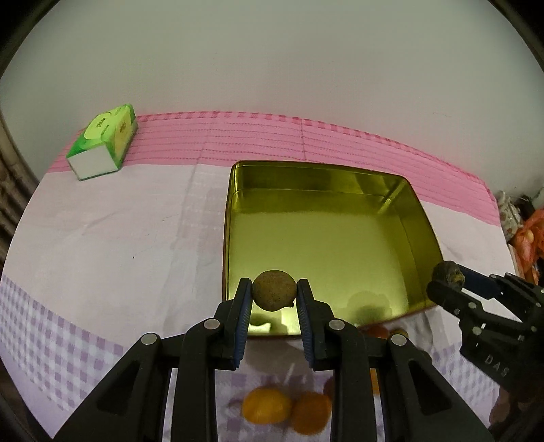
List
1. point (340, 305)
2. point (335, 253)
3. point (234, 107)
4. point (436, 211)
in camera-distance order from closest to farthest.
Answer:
1. point (340, 305)
2. point (335, 253)
3. point (436, 211)
4. point (234, 107)

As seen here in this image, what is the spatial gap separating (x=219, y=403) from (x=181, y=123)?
42.4 cm

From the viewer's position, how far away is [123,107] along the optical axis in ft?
0.85

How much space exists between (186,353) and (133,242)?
0.659 feet

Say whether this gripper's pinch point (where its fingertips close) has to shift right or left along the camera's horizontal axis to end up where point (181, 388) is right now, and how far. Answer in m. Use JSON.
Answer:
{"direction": "left", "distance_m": 0.027}

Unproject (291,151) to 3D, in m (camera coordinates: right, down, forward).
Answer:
(0.030, -0.125, 0.313)

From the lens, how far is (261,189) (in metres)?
0.26

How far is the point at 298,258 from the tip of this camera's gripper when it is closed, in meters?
0.10

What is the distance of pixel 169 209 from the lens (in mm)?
234

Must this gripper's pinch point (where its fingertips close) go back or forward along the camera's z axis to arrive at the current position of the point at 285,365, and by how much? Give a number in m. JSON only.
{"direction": "forward", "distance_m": 0.033}

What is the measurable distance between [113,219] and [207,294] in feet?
0.55

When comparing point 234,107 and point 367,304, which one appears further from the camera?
point 234,107

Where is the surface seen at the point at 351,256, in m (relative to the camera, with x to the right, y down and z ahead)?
(0.090, 0.030, 0.229)

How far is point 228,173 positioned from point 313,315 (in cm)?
23.4

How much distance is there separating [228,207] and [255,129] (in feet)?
0.69

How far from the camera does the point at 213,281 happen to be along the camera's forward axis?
19.8 centimetres

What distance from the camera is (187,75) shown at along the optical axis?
0.28 meters

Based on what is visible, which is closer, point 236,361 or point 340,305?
point 236,361

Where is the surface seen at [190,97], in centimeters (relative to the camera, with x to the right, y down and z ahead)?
(-16.0, -25.8, 32.3)

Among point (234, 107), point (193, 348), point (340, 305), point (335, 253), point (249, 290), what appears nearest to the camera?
point (193, 348)

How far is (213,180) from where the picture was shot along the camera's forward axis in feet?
0.87

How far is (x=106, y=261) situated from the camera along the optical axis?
0.19m

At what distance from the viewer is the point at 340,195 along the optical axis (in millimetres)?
273

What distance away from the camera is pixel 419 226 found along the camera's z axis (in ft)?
0.73

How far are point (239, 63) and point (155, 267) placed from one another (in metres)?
0.35

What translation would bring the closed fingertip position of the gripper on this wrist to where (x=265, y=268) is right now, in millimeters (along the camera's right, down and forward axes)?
(-7, 4, 82)

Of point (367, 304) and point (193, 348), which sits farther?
point (367, 304)
